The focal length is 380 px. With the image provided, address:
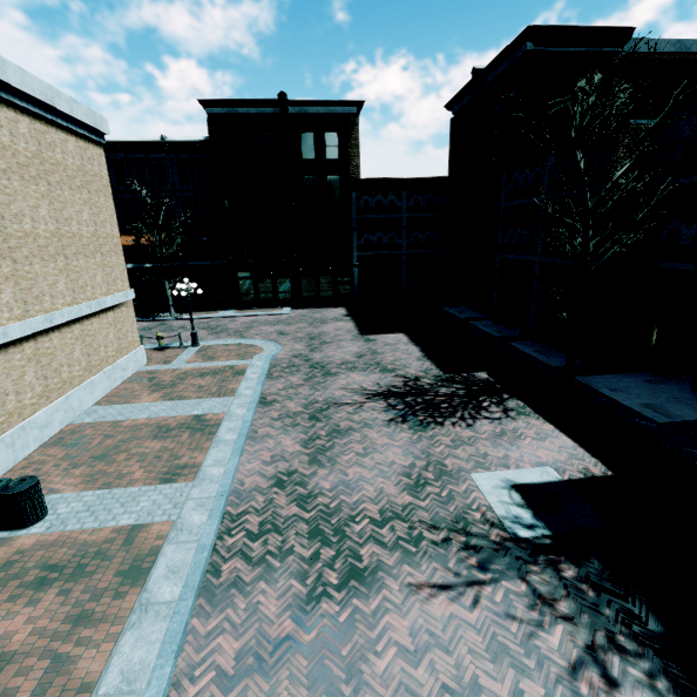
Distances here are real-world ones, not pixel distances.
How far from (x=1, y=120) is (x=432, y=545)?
50.0 feet

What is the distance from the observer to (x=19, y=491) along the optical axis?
7484mm

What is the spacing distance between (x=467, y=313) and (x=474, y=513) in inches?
794

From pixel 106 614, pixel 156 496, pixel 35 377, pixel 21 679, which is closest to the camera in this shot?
pixel 21 679

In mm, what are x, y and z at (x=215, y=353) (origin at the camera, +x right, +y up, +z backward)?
(-6739, -281, -19066)

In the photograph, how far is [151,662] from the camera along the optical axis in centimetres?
520

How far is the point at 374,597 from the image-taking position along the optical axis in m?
6.15

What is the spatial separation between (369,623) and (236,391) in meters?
9.98

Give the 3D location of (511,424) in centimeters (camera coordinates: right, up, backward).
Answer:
(495, -231, -1143)

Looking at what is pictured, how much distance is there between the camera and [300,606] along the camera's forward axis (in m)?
6.06

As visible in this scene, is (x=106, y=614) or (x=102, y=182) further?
(x=102, y=182)

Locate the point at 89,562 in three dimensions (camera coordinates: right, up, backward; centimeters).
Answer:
(-468, -388, -689)

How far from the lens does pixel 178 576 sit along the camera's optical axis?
650cm

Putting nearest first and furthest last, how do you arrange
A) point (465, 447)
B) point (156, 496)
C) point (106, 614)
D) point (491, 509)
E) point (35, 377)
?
1. point (106, 614)
2. point (491, 509)
3. point (156, 496)
4. point (465, 447)
5. point (35, 377)

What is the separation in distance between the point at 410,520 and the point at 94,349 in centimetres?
1290

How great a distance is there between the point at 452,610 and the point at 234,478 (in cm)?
566

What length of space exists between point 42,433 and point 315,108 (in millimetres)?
26434

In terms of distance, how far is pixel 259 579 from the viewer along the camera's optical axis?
6562 millimetres

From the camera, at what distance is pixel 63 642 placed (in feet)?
18.2

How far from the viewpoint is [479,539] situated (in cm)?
722

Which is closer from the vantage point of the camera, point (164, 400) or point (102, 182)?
point (164, 400)

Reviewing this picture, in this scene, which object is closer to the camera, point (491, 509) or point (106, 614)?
point (106, 614)

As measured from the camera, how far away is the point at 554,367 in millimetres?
15513
